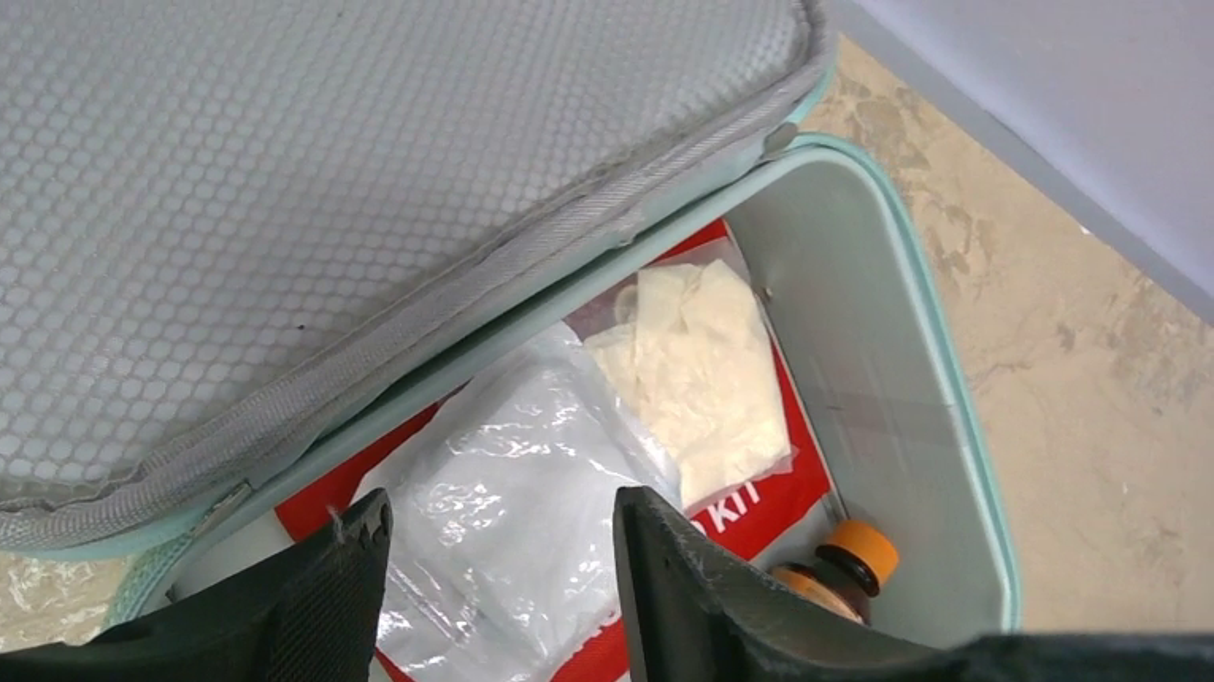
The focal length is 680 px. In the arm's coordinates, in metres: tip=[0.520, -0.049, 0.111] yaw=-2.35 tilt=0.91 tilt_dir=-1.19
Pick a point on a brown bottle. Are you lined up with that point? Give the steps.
Brown bottle: pixel (841, 579)
Spot straight below the gripper: (435, 470)
Offset right in the picture: about 0.175 m
Offset up in the picture: about -0.056 m
Picture right, in the arm's axes = (cos(yaw), sin(yaw)) = (cos(-2.35), sin(-2.35)) = (-0.703, -0.711)
Picture up, in the arm's axes = (-sin(yaw), cos(yaw)) = (0.711, -0.703)
Move = offset right * picture right + offset up * picture up = 0.175 * (-0.703, -0.711) + (-0.056) * (0.711, -0.703) = (-0.163, -0.085) m
Goal = tip + move = (0.520, -0.049) + (-0.163, -0.085) = (0.357, -0.134) m
Distance to move = sqrt((-0.163)^2 + (-0.085)^2) = 0.184 m
Lined up (within 0.02 m)? 0.184 >= 0.02, so no
